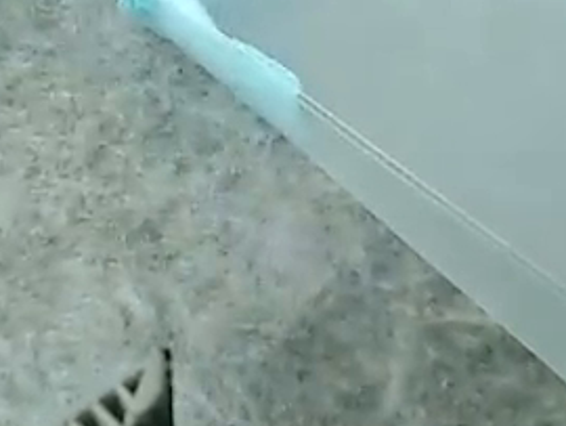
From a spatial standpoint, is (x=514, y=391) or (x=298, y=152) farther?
(x=298, y=152)

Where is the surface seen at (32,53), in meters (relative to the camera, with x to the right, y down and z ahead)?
(-0.067, -0.043, 0.254)

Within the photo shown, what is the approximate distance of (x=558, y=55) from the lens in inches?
9.49

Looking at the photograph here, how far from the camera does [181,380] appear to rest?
205mm

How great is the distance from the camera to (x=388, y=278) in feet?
0.703

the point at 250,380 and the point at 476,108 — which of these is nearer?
the point at 250,380

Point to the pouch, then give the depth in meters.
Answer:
(558, 93), 0.235 meters

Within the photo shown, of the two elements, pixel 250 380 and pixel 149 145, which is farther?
pixel 149 145

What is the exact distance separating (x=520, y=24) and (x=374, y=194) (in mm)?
64

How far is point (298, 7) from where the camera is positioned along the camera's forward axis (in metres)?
0.255

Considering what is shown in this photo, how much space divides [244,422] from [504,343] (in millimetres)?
59

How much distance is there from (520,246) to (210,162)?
77 millimetres

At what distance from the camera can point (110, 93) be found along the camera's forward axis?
246 mm

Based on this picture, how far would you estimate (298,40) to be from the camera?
0.817 ft

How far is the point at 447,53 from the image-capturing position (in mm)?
244

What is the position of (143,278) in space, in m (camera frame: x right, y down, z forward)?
(-0.032, 0.015, 0.219)

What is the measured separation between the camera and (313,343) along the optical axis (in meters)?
0.208
